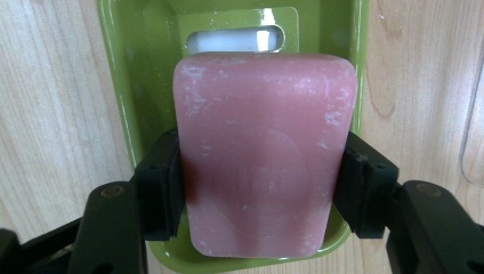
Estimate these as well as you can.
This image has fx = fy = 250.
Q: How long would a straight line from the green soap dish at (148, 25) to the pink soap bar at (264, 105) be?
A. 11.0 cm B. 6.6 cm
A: B
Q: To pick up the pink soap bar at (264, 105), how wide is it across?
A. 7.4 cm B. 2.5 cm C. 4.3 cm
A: C
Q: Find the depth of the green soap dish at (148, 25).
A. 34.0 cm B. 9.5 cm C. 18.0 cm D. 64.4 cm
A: B
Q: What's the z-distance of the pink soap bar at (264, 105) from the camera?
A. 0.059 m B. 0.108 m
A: A
